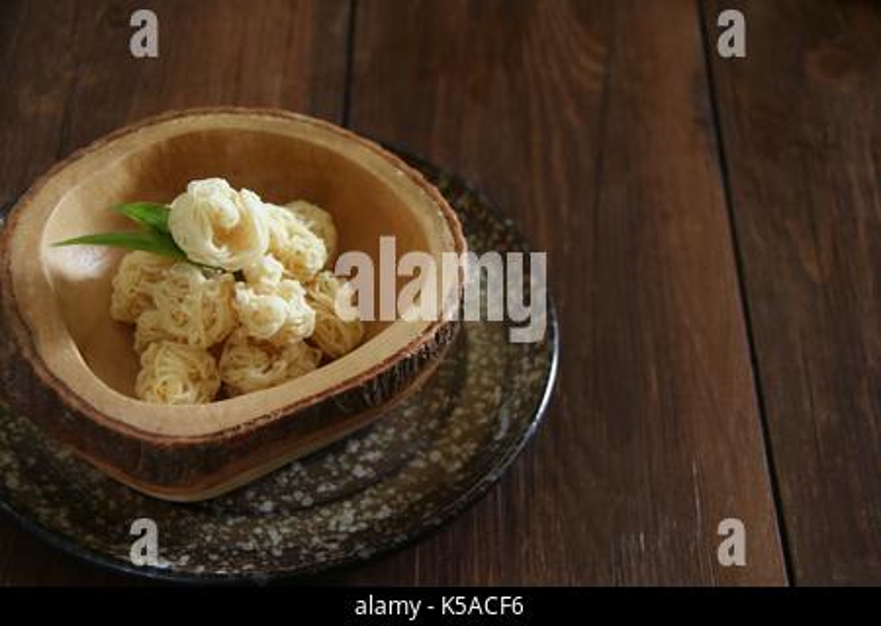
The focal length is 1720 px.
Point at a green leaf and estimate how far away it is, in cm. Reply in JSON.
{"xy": [130, 243], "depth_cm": 69.2}
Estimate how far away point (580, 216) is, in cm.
86.1
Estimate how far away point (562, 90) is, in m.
0.932
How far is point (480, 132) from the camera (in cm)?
90.1
